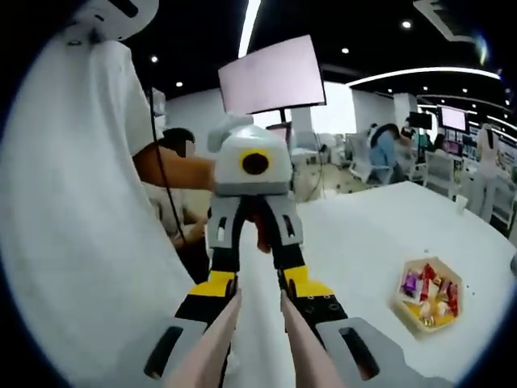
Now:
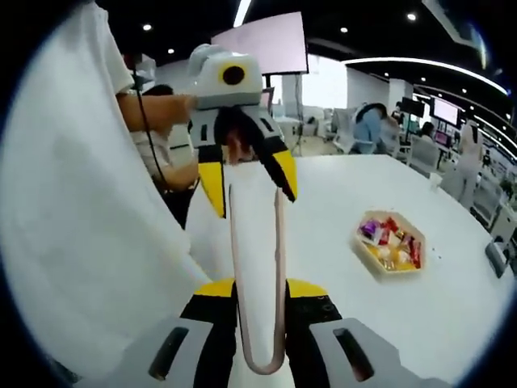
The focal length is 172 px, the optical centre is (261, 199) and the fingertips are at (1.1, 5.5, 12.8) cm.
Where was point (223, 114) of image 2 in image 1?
[245, 204]
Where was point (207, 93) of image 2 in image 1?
[227, 179]
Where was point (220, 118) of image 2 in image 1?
[242, 208]
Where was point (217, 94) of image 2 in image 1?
[238, 182]
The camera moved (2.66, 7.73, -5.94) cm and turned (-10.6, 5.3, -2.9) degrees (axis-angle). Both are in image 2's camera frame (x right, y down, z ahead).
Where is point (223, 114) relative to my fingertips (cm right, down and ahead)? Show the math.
Match in image 1: (245, 204)
Lens distortion: too large to triangulate
Depth by eye ≈ 17.7 cm
Right of the camera ≈ -4.4 cm
Down from the camera ≈ -9.9 cm
Offset = (right, down, depth) − fingertips = (-4.4, -9.9, 17.7) − (1.1, 5.5, 12.8) = (-5.5, -15.4, 4.9) cm
Is that point where the fingertips would close? no
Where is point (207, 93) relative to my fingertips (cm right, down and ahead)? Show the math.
Match in image 1: (227, 179)
Lens distortion: too large to triangulate
Depth by eye ≈ 14.8 cm
Right of the camera ≈ -5.7 cm
Down from the camera ≈ -11.2 cm
Offset = (right, down, depth) − fingertips = (-5.7, -11.2, 14.8) − (1.1, 5.5, 12.8) = (-6.8, -16.7, 2.0) cm
Is that point where the fingertips would close? no
